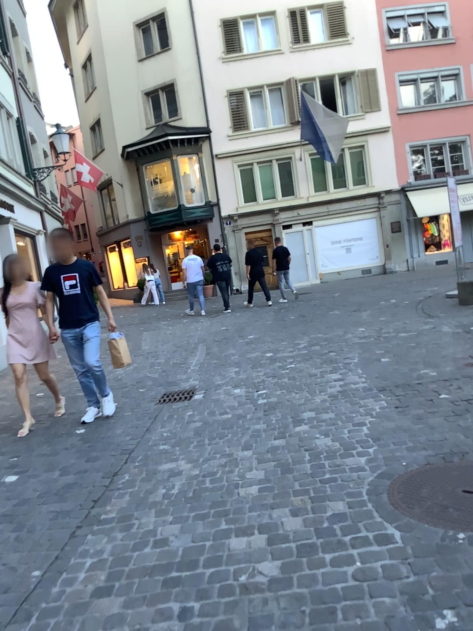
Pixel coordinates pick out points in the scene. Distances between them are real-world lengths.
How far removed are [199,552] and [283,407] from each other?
2084mm

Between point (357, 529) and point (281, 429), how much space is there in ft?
5.02

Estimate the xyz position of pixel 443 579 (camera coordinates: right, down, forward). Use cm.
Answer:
(74, 97, 187)

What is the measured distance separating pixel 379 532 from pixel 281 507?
54 centimetres

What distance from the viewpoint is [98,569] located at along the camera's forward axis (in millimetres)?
2332

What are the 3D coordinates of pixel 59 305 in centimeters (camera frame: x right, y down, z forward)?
(-157, -3, 467)

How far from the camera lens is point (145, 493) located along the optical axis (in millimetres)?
3070

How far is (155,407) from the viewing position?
16.4ft

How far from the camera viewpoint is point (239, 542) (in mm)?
2355

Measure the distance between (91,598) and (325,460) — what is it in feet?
4.87

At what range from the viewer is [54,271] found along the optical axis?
4.68 metres

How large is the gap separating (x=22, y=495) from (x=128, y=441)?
95 centimetres

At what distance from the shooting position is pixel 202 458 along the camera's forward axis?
137 inches

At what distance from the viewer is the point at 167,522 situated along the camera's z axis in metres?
2.66

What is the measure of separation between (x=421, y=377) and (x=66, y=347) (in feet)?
10.3

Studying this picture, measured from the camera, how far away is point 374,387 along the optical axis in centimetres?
438

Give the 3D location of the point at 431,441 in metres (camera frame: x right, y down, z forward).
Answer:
(1.17, 0.79, 3.12)

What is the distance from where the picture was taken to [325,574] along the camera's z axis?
6.61 feet
